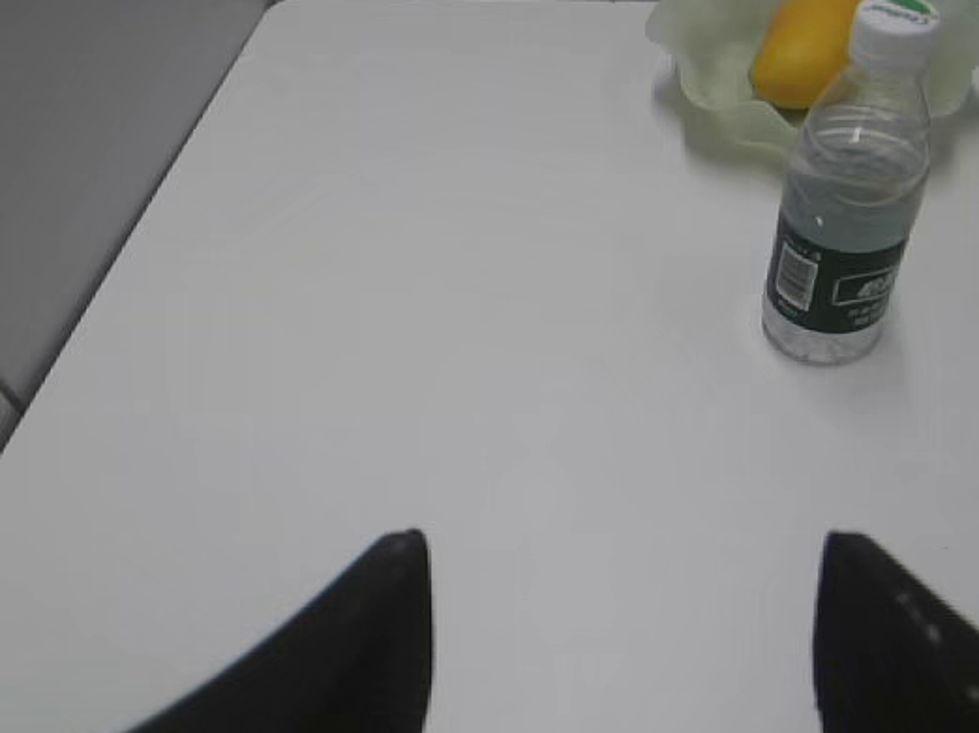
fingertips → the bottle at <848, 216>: 294 mm
